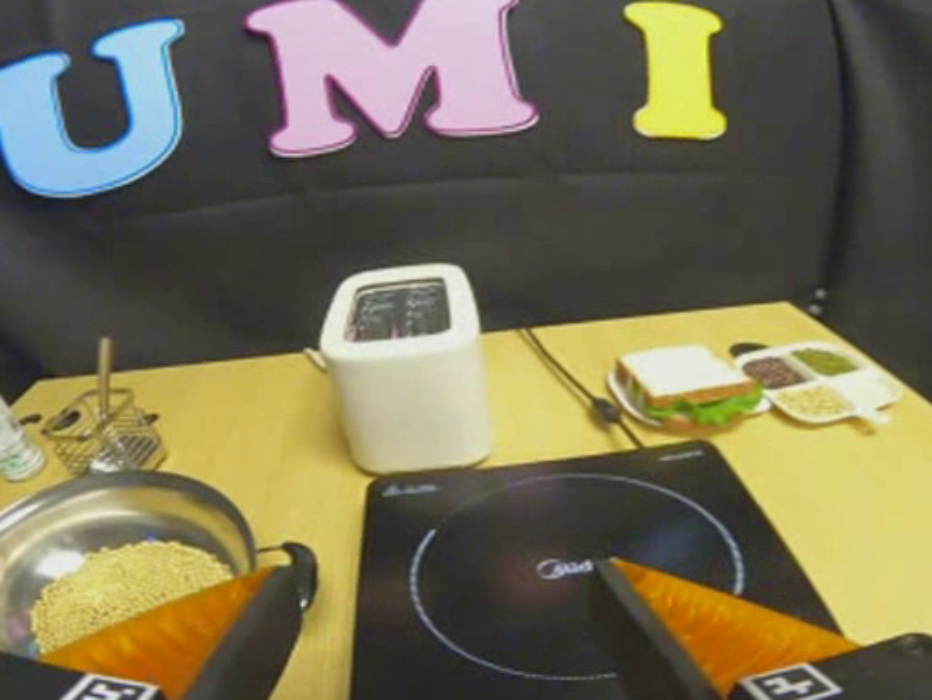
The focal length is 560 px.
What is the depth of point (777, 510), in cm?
36.3
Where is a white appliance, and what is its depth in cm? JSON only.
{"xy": [399, 328], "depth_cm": 43.2}
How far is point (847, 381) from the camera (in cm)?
49.3
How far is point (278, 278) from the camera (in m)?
0.809
